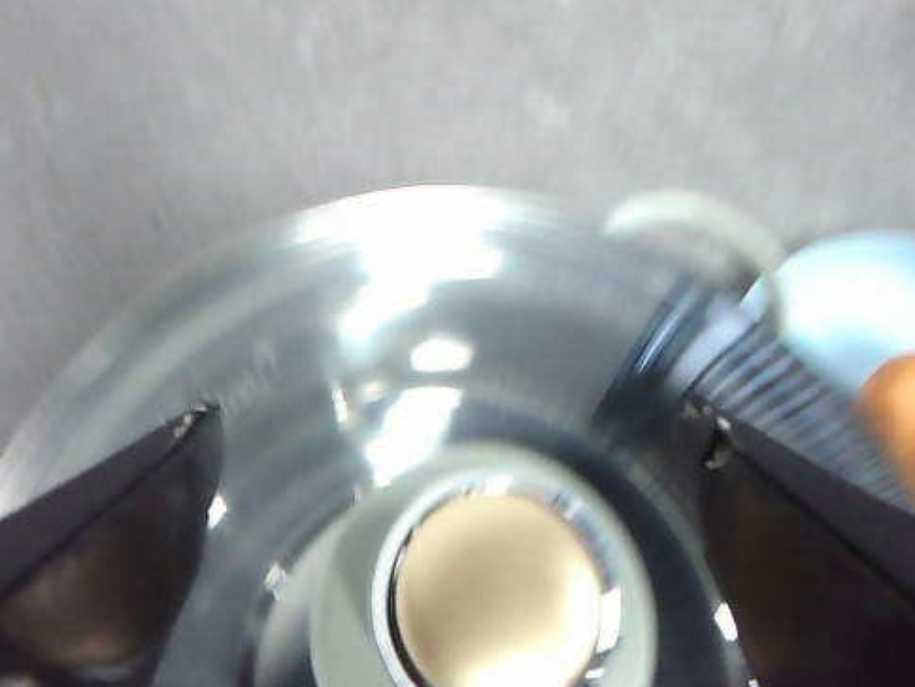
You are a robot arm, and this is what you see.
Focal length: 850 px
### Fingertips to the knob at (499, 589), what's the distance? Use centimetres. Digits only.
4.6

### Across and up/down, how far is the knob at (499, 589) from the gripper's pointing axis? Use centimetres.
0.9 to the right, 4.3 down

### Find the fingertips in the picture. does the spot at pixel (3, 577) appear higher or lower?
lower

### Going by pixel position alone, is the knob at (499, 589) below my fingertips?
yes

